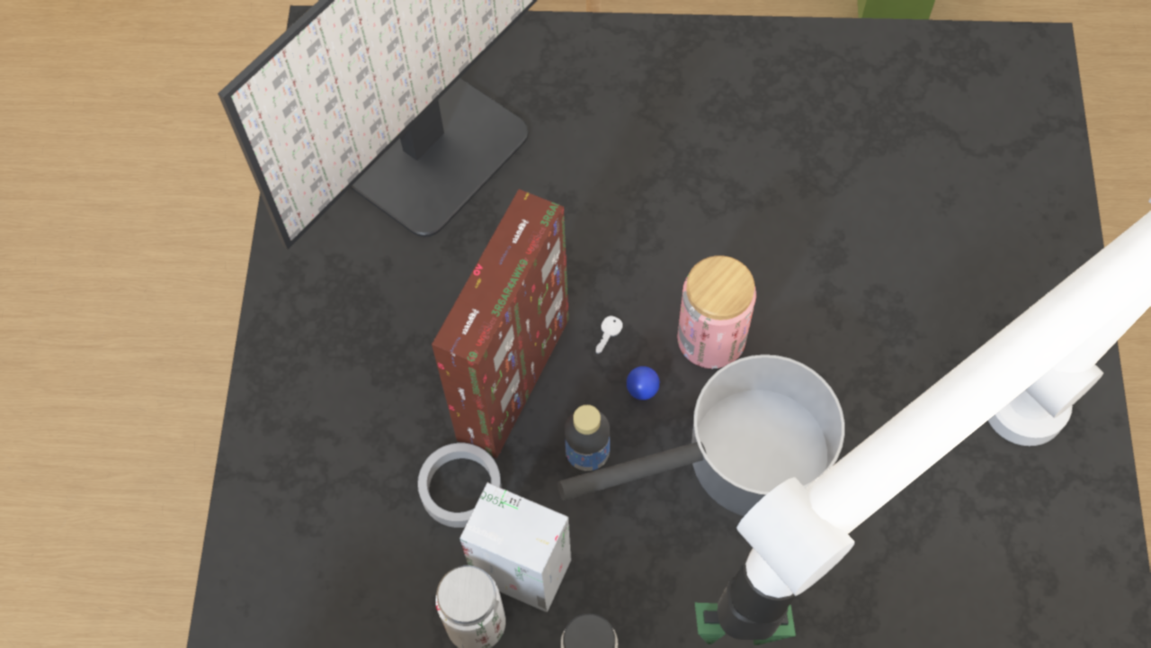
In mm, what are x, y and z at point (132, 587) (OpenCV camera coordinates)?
(-742, 441, 2308)

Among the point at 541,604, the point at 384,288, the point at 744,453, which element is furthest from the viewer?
the point at 384,288

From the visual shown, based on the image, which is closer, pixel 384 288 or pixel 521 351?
pixel 521 351

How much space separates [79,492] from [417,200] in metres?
0.987

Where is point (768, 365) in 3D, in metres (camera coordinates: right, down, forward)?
(0.226, 0.049, 1.616)

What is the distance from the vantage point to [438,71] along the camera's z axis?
5.589ft

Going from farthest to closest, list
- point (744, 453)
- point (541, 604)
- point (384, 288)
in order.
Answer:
point (384, 288)
point (744, 453)
point (541, 604)

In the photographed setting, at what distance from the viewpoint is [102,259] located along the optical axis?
258.0 cm

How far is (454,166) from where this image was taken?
1.816m

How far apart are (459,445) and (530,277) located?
0.892ft

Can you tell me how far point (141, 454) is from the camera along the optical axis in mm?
2410

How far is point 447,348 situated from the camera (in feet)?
4.610

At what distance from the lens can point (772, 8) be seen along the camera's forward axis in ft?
9.211

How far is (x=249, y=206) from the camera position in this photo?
2625 mm

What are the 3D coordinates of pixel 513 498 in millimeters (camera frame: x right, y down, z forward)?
(-66, 184, 1455)

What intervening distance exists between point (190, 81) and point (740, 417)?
157.4 centimetres

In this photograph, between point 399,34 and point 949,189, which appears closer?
point 399,34

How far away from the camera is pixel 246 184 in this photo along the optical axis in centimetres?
264.5

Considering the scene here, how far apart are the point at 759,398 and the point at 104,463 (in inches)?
50.55

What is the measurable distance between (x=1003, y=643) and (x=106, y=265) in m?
1.766

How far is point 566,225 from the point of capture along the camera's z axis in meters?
1.786

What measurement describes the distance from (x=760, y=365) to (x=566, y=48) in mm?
568
